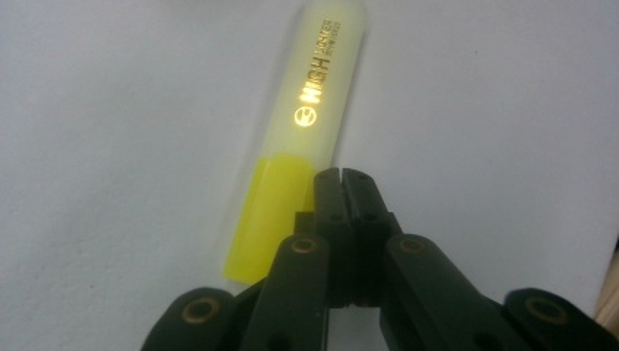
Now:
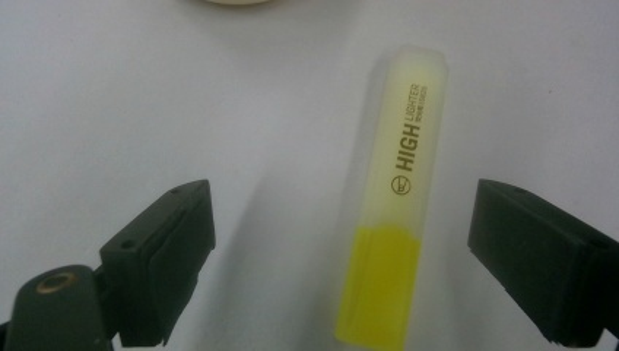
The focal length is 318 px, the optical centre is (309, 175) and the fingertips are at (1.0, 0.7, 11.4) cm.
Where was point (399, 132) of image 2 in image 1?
[307, 66]
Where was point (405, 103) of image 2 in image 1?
[315, 38]
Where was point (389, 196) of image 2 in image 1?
[291, 127]
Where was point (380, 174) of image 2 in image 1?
[284, 105]
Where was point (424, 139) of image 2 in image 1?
[333, 75]
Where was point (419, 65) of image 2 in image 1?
[335, 4]
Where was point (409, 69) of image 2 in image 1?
[323, 8]
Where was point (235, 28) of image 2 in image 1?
out of view
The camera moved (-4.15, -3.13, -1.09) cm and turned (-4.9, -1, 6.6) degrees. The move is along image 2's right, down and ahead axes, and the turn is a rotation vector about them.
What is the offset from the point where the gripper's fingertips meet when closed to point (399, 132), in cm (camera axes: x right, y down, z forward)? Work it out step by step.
In image 1: (307, 66)
Lens distortion: small
Without the rotation = (307, 66) rotated by (4.9, 1, -6.6) degrees = (298, 35)
Shift in x = 298 - 399 = -101 px
Pixels from centre = 298 - 309 = -11 px
Depth = (focal length · move right - pixels from centre · move ahead) / shift = (318 · (-4.15) - (-11) · (-1.09)) / (-101) = (-1319.7 - 11.99) / (-101) = -1331.69 / (-101) = 13.2 cm
Right of the camera = (x - centre x) · depth / focal length = (399 - 309) · 13.2 / 318 = 3.7 cm
Down from the camera = (y - centre y) · depth / focal length = (132 - 175) · 13.2 / 318 = -1.8 cm
From the fingertips = (right, down, depth) - fingertips = (3.7, -1.8, 13.2) - (1.0, 0.7, 11.4) = (2.7, -2.5, 1.8) cm
Between the fingers? no
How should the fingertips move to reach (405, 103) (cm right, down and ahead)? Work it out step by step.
In image 1: (315, 38)
Lens distortion: small
Without the rotation = (315, 38) rotated by (4.9, 1, -6.6) degrees = (303, 4)
Shift in x = 303 - 405 = -102 px
Pixels from centre = 303 - 309 = -6 px
Depth = (focal length · move right - pixels from centre · move ahead) / shift = (318 · (-4.15) - (-6) · (-1.09)) / (-102) = (-1319.7 - 6.54) / (-102) = -1326.24 / (-102) = 13.0 cm
Right of the camera = (x - centre x) · depth / focal length = (405 - 309) · 13.0 / 318 = 3.9 cm
Down from the camera = (y - centre y) · depth / focal length = (103 - 175) · 13.0 / 318 = -2.9 cm
From the fingertips = (right, down, depth) - fingertips = (3.9, -2.9, 13.0) - (1.0, 0.7, 11.4) = (2.9, -3.6, 1.6) cm
Between the fingers? no
